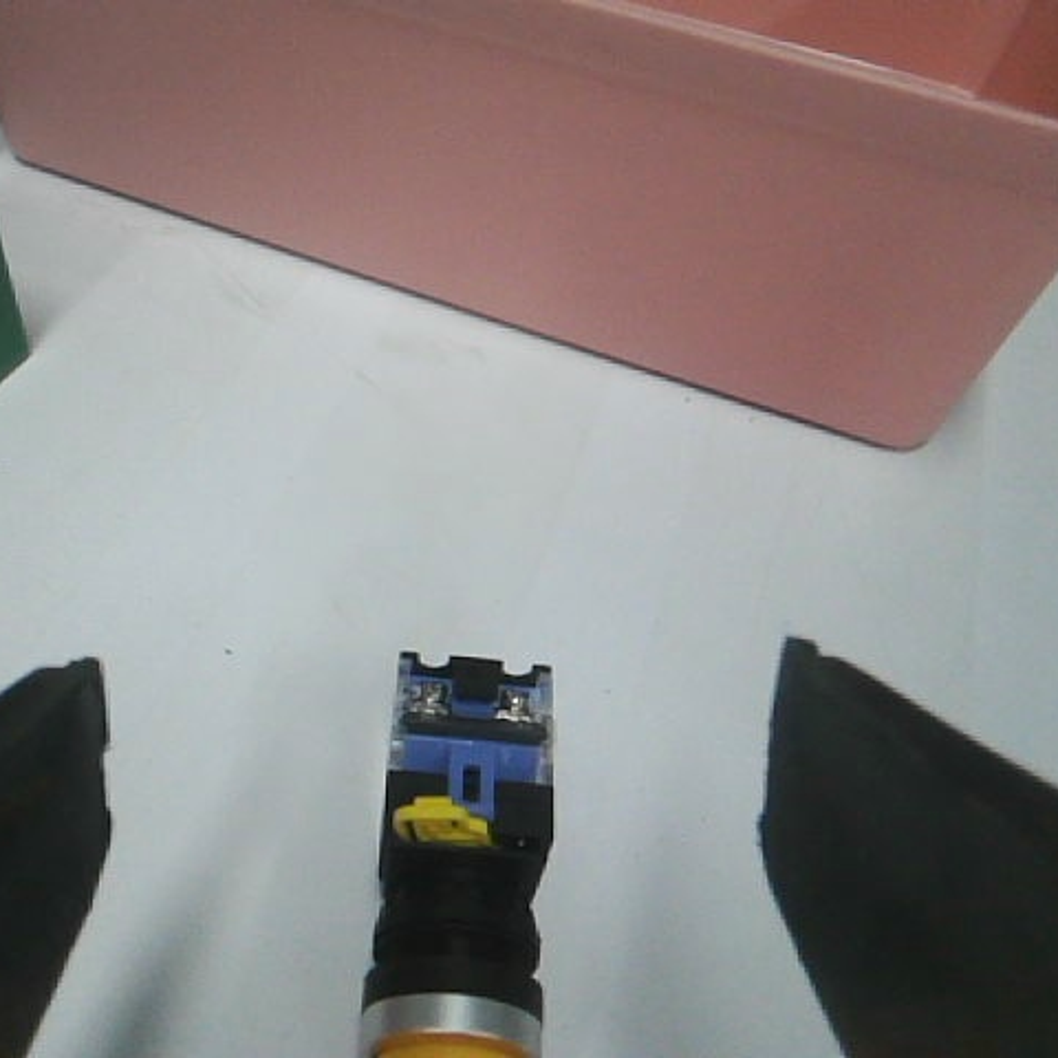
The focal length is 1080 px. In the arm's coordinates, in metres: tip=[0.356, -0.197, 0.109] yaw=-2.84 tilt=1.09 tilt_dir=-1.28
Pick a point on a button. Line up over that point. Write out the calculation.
Button: at (461, 862)
Spot straight below the gripper: (409, 1000)
Error right in the picture ≈ 0.008 m
Error up in the picture ≈ 0.020 m
Picture right, in the arm's axes = (cos(yaw), sin(yaw)) = (cos(-2.84), sin(-2.84)) = (-0.955, -0.297)
Picture up, in the arm's axes = (-sin(yaw), cos(yaw)) = (0.297, -0.955)
Move = error right × picture right + error up × picture up = 0.008 × (-0.955, -0.297) + 0.020 × (0.297, -0.955) = (-0.002, -0.021) m
Target = tip + move = (0.356, -0.197) + (-0.002, -0.021) = (0.354, -0.218) m
Distance to move = √((-0.002)² + (-0.021)²) = 0.021 m
Already lined up (within 0.02 m)? 0.021 ≥ 0.02, so no
